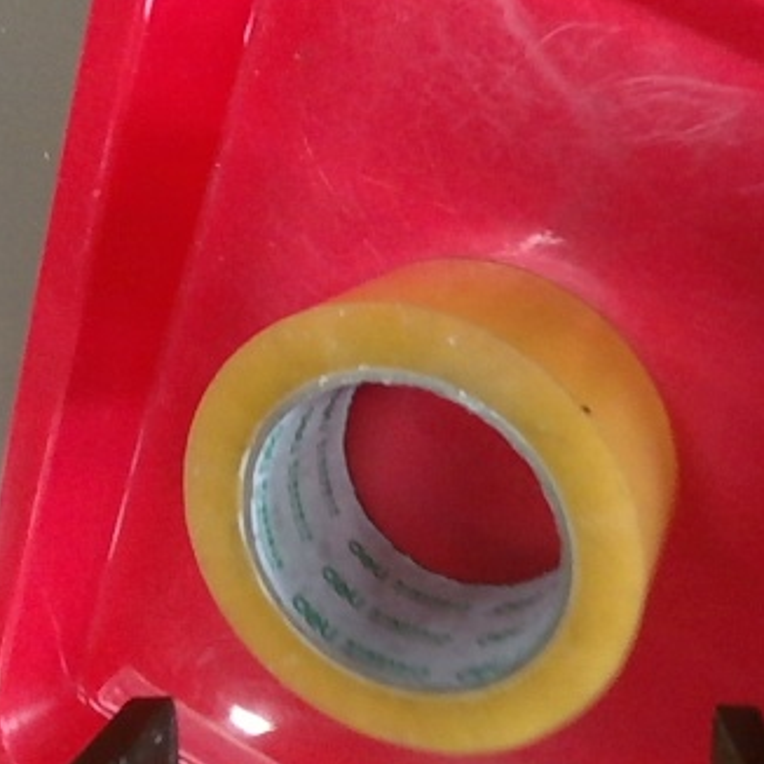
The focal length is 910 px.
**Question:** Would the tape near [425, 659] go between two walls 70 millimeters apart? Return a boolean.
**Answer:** False

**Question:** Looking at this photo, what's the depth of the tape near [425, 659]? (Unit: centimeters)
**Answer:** 22.9

